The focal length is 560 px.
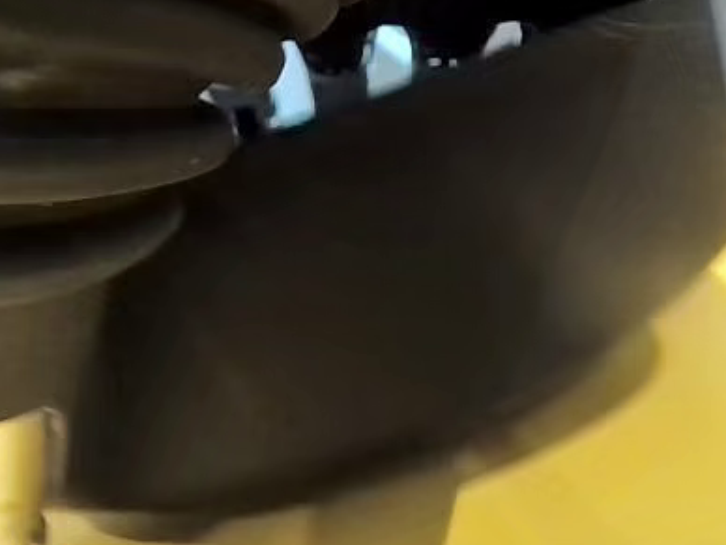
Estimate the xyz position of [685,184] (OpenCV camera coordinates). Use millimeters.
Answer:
(59, -16, 104)

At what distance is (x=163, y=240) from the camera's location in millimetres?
70

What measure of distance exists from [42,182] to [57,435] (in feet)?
0.134

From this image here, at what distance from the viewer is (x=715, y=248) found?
11.3 cm

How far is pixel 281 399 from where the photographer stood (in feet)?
0.296

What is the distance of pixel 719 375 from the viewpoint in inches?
5.08

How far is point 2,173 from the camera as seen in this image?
52mm

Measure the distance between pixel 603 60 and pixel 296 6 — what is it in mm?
49

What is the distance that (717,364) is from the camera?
13.1cm

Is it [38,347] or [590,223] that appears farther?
[590,223]

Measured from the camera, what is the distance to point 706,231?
109 mm

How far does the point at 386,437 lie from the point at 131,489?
1.64 inches

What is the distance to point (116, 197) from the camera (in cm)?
6.3

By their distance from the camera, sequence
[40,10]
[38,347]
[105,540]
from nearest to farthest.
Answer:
[40,10], [38,347], [105,540]

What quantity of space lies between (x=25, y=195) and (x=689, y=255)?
0.112 meters

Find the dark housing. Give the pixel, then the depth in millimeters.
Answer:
(479,266), 92 millimeters

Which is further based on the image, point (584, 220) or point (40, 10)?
point (584, 220)

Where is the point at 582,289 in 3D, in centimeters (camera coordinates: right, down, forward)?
(3.9, 0.3, 10.2)
